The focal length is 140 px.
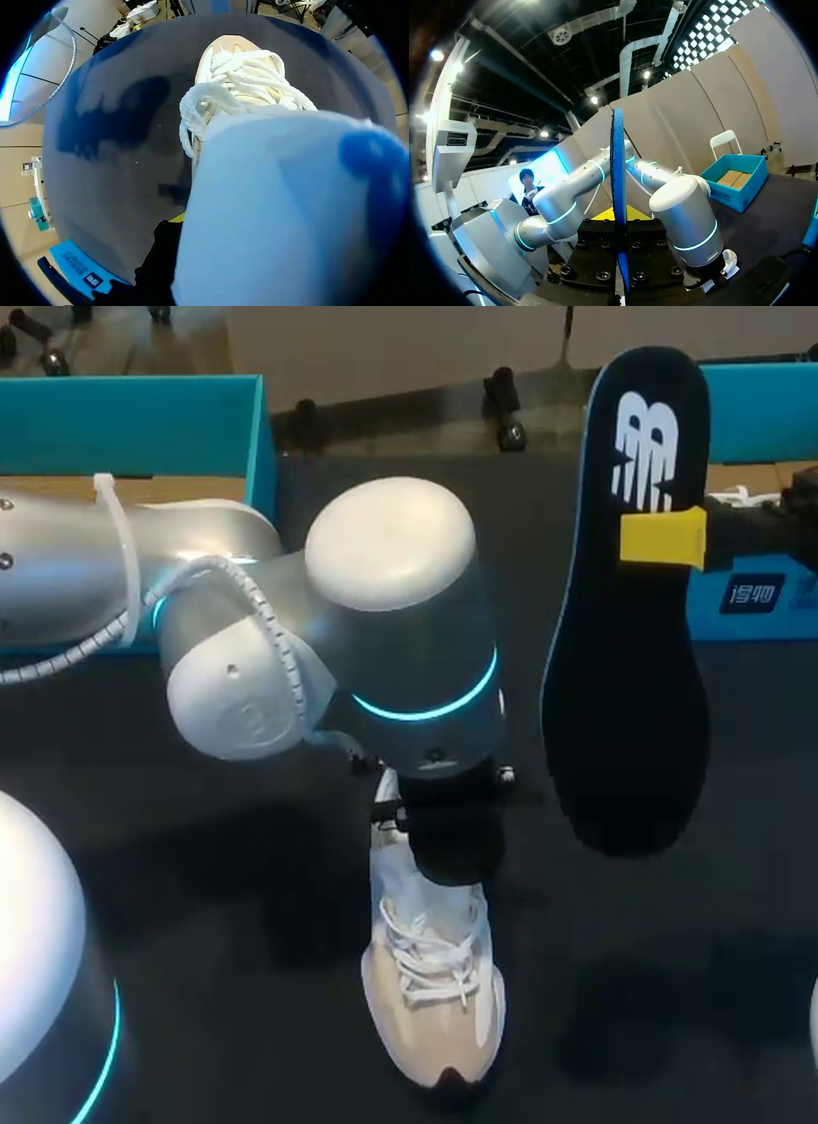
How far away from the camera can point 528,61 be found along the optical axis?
2.195 metres

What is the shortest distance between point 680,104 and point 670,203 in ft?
6.458

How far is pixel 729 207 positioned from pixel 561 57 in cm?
458.4

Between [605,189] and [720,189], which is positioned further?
[605,189]

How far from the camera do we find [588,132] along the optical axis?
6.227 feet

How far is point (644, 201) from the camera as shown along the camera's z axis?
1.798 metres

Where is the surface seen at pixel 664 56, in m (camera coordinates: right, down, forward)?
(1.915, -4.558, 4.625)

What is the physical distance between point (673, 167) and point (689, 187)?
1.801m

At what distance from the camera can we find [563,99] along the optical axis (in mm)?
4907

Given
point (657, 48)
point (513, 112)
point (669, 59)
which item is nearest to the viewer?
point (513, 112)

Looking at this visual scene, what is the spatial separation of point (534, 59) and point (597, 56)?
219.3cm

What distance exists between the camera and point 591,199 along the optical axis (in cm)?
206.4

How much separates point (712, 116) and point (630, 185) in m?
1.631

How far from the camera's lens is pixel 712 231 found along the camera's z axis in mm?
164

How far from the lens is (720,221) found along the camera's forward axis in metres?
0.472

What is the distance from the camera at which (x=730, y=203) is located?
0.477 metres

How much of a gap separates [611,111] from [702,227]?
1.691 meters

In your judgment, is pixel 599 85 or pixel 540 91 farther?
pixel 599 85

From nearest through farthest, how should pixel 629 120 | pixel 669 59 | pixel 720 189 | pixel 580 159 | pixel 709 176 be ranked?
1. pixel 720 189
2. pixel 709 176
3. pixel 629 120
4. pixel 580 159
5. pixel 669 59

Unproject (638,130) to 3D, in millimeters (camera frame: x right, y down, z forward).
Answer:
(205, -351, 1753)

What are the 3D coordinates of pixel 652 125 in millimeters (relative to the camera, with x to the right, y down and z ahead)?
(424, -444, 1827)

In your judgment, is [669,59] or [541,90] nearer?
[541,90]

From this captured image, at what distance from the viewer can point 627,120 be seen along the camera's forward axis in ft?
5.641
